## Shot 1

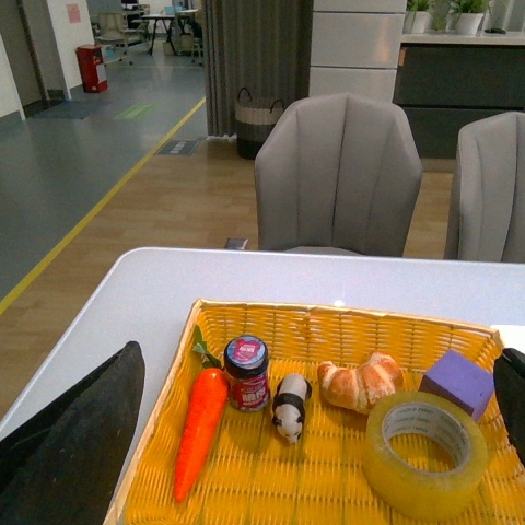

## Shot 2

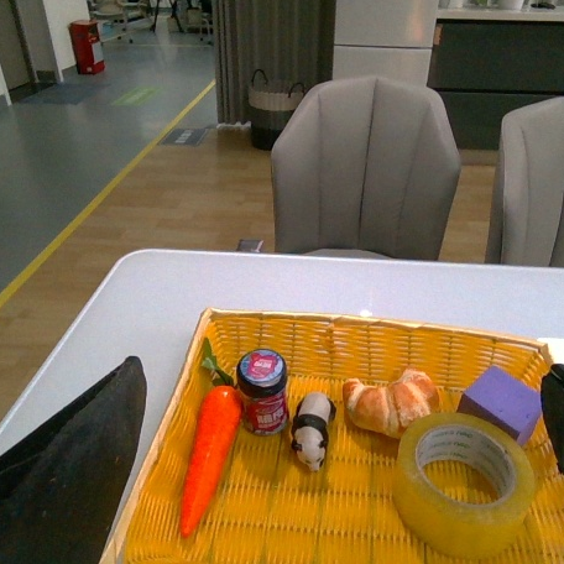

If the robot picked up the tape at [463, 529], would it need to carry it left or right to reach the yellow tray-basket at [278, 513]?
left
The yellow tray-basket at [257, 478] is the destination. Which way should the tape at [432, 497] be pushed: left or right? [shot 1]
left
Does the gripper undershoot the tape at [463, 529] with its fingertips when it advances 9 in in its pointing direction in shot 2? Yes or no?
no
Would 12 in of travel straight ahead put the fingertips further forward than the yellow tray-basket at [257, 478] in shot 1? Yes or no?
yes
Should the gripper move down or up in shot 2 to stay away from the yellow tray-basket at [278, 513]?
up
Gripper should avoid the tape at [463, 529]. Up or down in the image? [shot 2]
up
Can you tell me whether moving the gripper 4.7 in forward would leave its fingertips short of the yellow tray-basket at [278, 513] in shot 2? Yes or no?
yes
